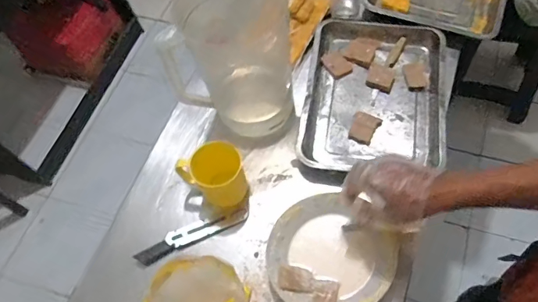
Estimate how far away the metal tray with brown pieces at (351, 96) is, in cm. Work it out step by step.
Edge pixels: (340, 19), (340, 183)
True size ≈ 31.0 cm
Size in pixels = 183 - 19 = 164 px
Focal length ≈ 450 px
Depth = focal length × true size / size in pixels = 450 × 31.0 / 164 = 85.1 cm
